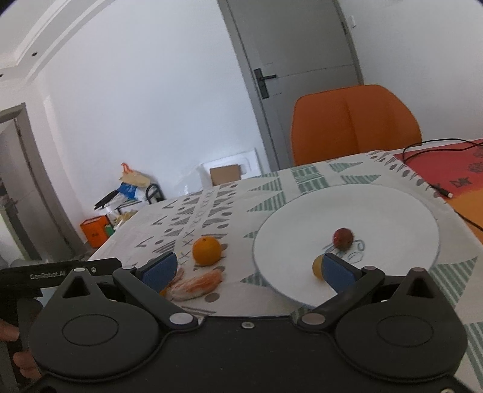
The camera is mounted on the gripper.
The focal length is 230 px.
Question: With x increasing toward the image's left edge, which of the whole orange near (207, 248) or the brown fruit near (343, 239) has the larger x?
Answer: the whole orange

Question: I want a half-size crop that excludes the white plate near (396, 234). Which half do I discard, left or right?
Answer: right

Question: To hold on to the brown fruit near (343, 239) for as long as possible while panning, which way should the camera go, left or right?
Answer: right

